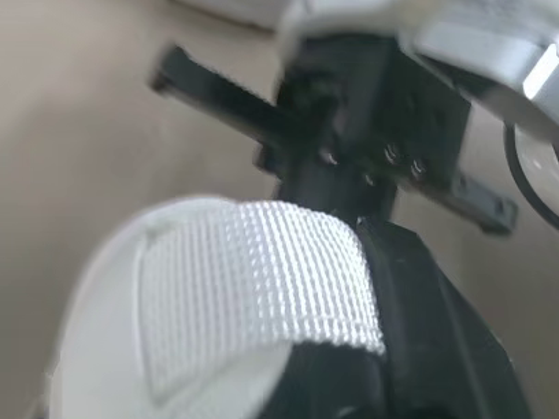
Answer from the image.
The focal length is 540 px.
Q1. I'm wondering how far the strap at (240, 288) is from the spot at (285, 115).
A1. Approx. 4.7 in

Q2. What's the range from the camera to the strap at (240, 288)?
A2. Approx. 2.4 in

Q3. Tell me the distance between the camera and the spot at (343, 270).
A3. Approx. 2.5 in

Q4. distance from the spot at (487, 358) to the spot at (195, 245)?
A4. Approx. 1.4 in

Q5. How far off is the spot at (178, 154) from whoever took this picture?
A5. Approx. 9.2 in

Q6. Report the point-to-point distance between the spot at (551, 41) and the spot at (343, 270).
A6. Approx. 2.4 in

